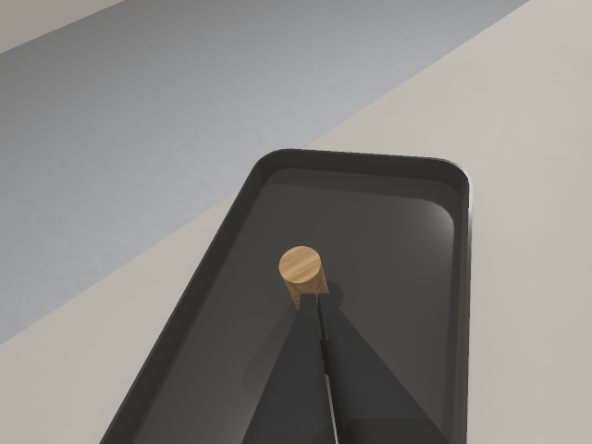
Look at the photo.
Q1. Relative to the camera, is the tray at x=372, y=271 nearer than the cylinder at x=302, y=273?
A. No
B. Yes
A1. A. No

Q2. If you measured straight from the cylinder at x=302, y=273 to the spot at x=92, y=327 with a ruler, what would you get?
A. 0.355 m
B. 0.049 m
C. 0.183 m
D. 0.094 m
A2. C. 0.183 m

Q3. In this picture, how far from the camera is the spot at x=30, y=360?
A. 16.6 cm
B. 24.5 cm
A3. B. 24.5 cm

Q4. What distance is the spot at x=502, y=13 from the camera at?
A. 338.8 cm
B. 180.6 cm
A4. B. 180.6 cm

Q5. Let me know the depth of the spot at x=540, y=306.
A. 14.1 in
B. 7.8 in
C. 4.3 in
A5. B. 7.8 in

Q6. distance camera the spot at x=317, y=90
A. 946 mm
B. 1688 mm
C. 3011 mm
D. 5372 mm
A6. B. 1688 mm

